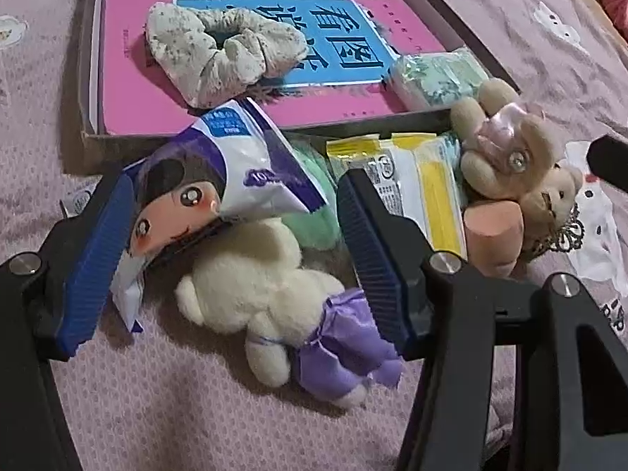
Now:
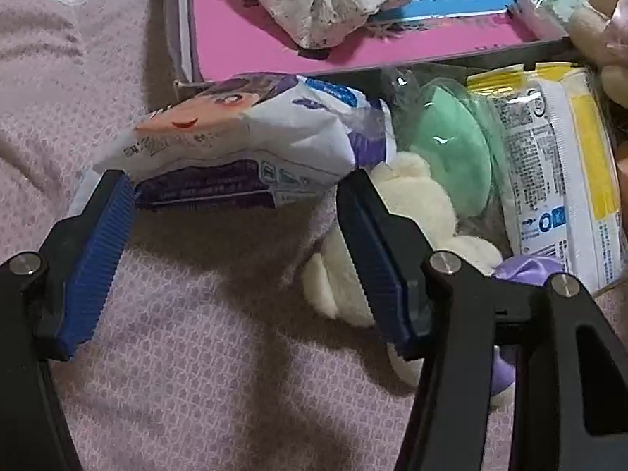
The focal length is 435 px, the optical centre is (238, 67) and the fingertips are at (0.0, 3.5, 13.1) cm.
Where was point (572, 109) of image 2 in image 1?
[420, 174]
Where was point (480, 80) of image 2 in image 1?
[338, 145]
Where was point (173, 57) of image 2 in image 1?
[81, 109]
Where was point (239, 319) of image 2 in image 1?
[127, 324]
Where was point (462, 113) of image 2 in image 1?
[317, 174]
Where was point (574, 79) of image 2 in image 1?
[427, 147]
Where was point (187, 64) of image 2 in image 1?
[93, 116]
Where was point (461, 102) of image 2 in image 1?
[317, 164]
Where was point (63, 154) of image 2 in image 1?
out of view
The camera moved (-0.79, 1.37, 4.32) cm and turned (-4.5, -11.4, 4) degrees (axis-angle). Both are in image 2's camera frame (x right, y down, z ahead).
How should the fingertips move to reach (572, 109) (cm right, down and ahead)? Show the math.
Match in image 1: (420, 174)
Lens distortion: too large to triangulate
Depth ~ 14.8 cm
Right of the camera ~ 14.6 cm
Down from the camera ~ 1.9 cm
Offset = (right, down, depth) - fingertips = (14.6, 1.9, 14.8) - (0.0, 3.5, 13.1) = (14.6, -1.6, 1.7) cm
Between the fingers? no
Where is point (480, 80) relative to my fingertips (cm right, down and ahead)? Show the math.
Match in image 1: (338, 145)
Lens distortion: too large to triangulate
Depth ~ 16.3 cm
Right of the camera ~ 10.2 cm
Down from the camera ~ 0.5 cm
Offset = (right, down, depth) - fingertips = (10.2, 0.5, 16.3) - (0.0, 3.5, 13.1) = (10.2, -3.0, 3.2) cm
Between the fingers? no
